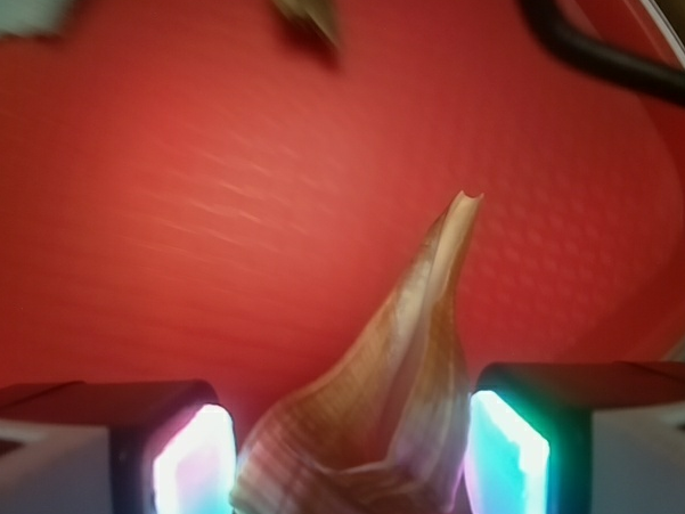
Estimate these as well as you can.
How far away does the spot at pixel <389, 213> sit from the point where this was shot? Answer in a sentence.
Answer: The spot at pixel <389, 213> has a depth from the camera of 0.129 m.
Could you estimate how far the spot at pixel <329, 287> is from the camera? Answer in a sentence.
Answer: From the viewpoint of this photo, the spot at pixel <329, 287> is 0.125 m away.
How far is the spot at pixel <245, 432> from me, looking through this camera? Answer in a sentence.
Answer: The picture puts the spot at pixel <245, 432> at a depth of 0.118 m.
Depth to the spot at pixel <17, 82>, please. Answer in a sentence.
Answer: The camera sees the spot at pixel <17, 82> at a depth of 0.113 m.
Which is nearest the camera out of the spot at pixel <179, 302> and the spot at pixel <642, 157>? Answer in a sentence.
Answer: Out of the spot at pixel <179, 302> and the spot at pixel <642, 157>, closest to the camera is the spot at pixel <179, 302>.
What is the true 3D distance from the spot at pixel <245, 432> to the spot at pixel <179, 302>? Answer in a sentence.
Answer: The spot at pixel <245, 432> and the spot at pixel <179, 302> are 0.047 m apart.
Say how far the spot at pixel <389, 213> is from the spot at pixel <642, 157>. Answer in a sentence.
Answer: Taking depth into account, the spot at pixel <389, 213> and the spot at pixel <642, 157> are 0.111 m apart.
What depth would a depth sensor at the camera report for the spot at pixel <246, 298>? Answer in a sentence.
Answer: The camera depth at the spot at pixel <246, 298> is 0.121 m.
